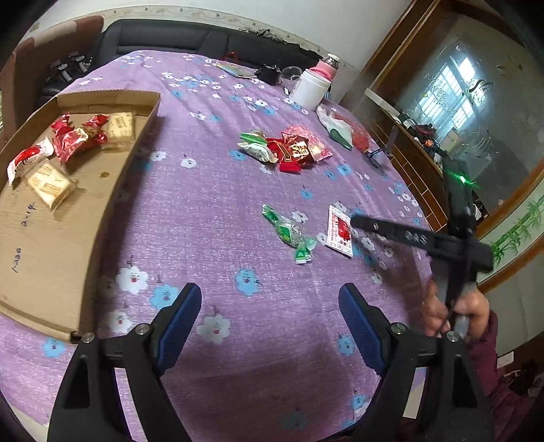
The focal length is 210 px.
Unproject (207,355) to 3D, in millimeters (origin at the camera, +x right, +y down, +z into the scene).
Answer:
(-45, 91, 126)

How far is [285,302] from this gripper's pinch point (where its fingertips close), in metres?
0.06

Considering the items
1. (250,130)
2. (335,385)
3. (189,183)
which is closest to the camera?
(335,385)

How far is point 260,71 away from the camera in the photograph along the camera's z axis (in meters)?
0.52

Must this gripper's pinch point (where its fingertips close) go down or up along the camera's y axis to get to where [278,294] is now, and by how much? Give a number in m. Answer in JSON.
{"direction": "down", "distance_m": 0.024}

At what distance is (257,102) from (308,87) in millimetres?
172

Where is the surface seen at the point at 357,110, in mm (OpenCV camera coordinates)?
(683, -924, 1345)

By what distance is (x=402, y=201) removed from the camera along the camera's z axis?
1.470 ft

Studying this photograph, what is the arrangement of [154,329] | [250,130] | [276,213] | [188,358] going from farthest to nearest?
[250,130], [276,213], [188,358], [154,329]

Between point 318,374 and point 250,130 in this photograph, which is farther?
point 250,130

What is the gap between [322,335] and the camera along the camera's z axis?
17.2 centimetres

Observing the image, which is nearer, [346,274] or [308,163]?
[346,274]

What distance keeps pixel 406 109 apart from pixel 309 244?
1.66 metres

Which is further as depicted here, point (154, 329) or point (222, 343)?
point (222, 343)

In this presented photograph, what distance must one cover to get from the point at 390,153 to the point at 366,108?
1.14m

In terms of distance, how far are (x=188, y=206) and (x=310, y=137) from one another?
26.8 centimetres

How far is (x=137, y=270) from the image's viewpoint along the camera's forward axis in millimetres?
138

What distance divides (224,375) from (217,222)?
136 millimetres

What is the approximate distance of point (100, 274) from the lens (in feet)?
0.40

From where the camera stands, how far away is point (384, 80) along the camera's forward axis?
109.3 cm

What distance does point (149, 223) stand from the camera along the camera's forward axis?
0.17m

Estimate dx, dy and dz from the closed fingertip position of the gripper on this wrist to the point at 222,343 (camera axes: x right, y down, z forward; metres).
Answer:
(-0.035, 0.050, 0.006)

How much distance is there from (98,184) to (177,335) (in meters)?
0.18

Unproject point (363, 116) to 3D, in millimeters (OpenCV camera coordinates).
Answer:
(696, -840, 1289)

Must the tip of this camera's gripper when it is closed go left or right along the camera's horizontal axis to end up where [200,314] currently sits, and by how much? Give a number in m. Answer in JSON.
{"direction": "left", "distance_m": 0.053}

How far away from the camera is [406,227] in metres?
0.17

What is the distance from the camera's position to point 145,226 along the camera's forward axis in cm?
16.2
